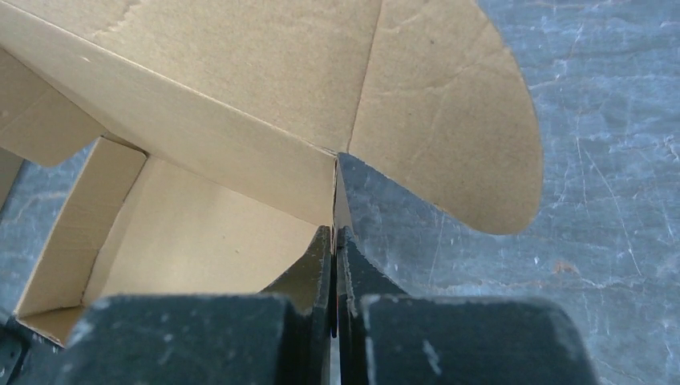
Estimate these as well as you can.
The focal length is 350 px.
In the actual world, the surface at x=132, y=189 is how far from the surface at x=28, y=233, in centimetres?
20.9 centimetres

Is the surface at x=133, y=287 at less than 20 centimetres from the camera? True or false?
False

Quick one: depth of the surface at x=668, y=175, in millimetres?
294 millimetres

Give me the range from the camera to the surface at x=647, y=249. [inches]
11.3 inches

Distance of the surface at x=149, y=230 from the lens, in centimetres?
36.4 centimetres

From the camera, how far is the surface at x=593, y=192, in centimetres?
30.5 centimetres

